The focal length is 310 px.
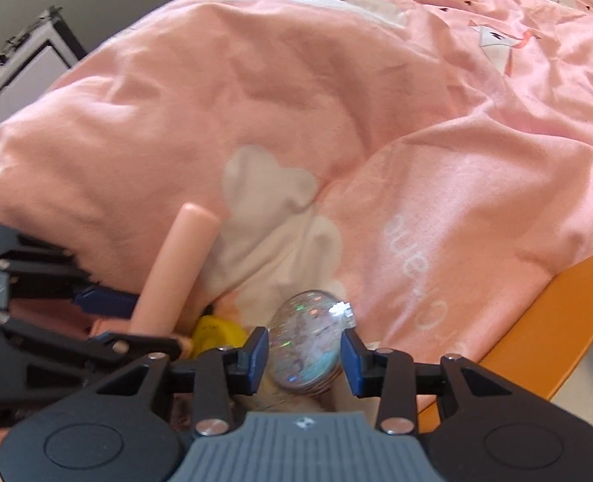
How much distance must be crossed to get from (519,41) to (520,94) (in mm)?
131

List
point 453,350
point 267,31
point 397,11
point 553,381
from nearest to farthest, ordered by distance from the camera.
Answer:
point 553,381, point 453,350, point 267,31, point 397,11

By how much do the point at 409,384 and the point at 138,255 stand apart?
0.177m

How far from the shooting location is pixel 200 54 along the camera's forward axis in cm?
20.5

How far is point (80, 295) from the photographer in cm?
14.7

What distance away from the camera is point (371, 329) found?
202 millimetres

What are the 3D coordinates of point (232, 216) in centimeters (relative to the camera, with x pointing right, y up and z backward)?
(-4.2, 1.6, -20.8)

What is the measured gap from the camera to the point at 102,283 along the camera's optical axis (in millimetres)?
180

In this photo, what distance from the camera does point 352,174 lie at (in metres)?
0.237

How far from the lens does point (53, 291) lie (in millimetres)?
139

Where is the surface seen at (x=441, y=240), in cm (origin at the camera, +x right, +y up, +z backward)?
(9.5, 0.2, -19.3)

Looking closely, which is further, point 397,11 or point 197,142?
point 397,11

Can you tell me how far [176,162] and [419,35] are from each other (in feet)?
0.797

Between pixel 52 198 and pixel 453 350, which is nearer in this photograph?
pixel 52 198

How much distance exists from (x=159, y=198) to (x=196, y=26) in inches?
5.90

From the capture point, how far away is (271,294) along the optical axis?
0.731 feet

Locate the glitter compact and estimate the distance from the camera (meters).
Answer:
(308, 344), 0.191 meters

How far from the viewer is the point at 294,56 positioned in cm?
21.6
